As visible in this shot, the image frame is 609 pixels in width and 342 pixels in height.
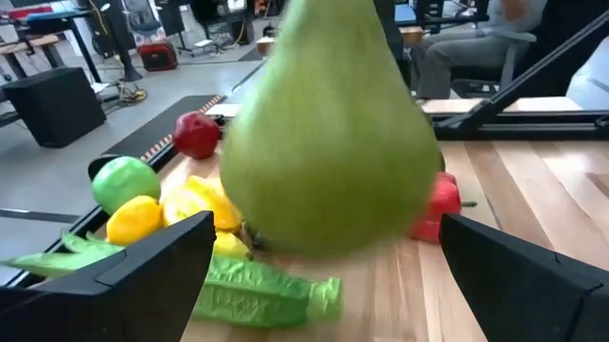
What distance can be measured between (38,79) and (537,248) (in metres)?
3.592

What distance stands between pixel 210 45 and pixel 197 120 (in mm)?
5504

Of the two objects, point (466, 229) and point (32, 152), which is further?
point (32, 152)

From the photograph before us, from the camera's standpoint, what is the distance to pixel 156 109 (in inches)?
132.65

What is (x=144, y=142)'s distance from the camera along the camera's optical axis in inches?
106.53

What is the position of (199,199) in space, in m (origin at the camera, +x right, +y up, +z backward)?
(-0.123, -0.029, -0.354)

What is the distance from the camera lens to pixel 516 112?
0.512m

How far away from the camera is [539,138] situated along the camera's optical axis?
0.472 m

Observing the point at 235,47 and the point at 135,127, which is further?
the point at 235,47

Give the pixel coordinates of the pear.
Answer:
(327, 133)

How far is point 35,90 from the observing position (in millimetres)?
2543

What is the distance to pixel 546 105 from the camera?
0.538 meters

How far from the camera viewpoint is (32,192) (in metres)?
2.208

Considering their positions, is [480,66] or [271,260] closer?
[271,260]

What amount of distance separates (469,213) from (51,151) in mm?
3480

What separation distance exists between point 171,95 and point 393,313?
395.6 cm

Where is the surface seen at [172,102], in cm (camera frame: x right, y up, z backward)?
(-151.8, 81.1, -348.6)

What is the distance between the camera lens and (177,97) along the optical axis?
3627 mm
